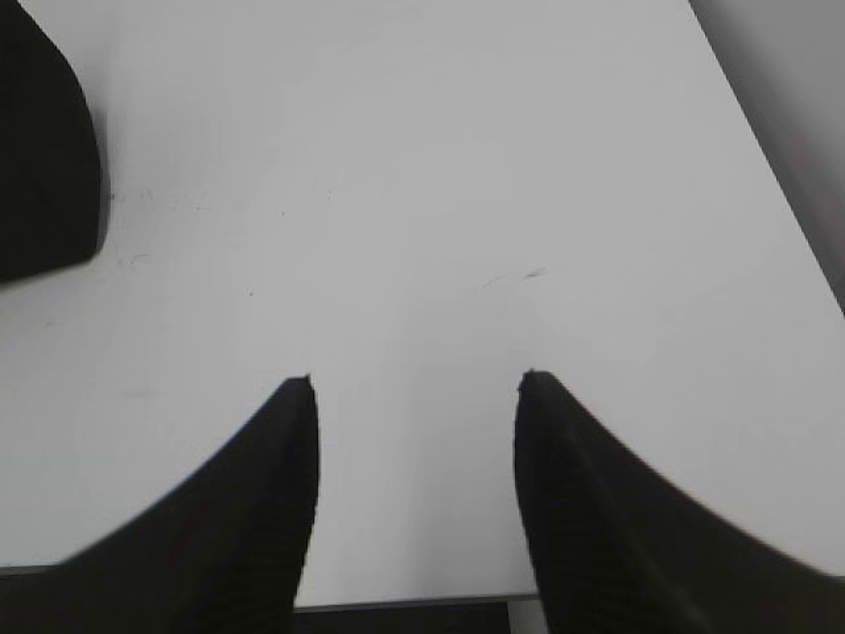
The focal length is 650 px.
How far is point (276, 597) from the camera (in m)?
0.089
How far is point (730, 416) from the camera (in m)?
0.349
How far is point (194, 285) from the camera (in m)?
0.395
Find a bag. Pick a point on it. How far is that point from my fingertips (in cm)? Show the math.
Where the fingertips would meet: pixel (419, 428), depth ≈ 12.1 cm
Bag: pixel (48, 159), depth ≈ 36.9 cm
Forward = object depth − fingertip depth = 36.9 − 12.1 = 24.8 cm
Right of the fingertips ≈ -21.2 cm
Down from the fingertips ≈ -10.1 cm
Distance = √(forward² + right² + down²) = √(24.8² + (-21.2)² + (-10.1)²) = 34.2 cm
